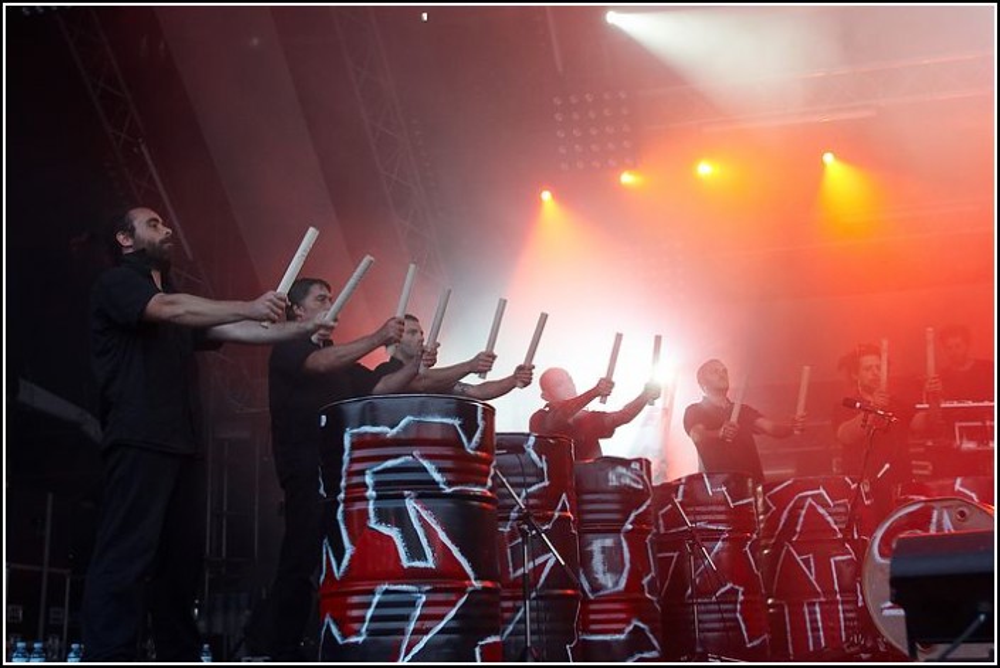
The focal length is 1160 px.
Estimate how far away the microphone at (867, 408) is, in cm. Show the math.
Opposite edges: (843, 400), (898, 419)
Physical size parallel to the image plane ≈ 25.9 cm
Size in pixels = √((898 − 843)² + (419 − 400)²) = 58 px
Depth = focal length × physical size ÷ size in pixels = 1160 × 25.9 ÷ 58 = 518.0 cm
